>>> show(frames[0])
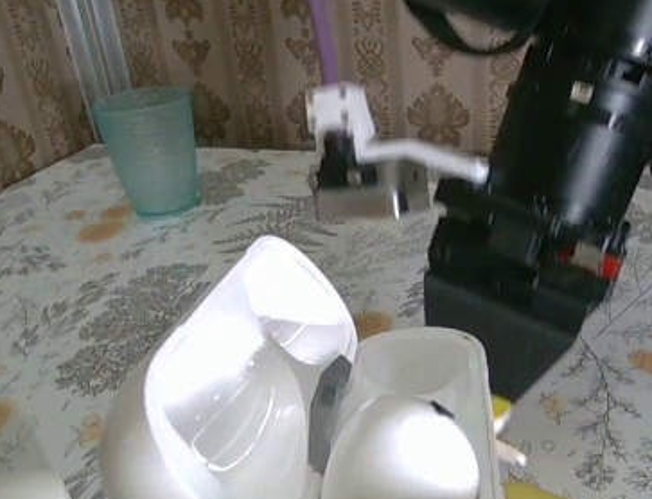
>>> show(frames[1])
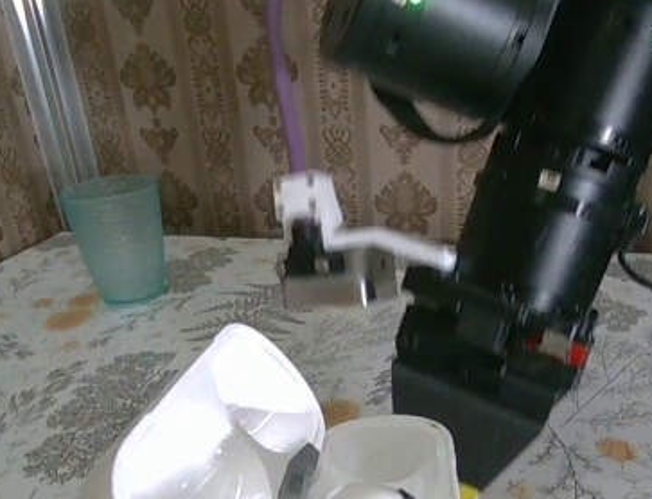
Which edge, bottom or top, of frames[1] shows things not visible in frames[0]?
top
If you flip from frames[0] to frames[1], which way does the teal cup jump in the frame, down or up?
down
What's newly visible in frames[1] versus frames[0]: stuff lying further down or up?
up
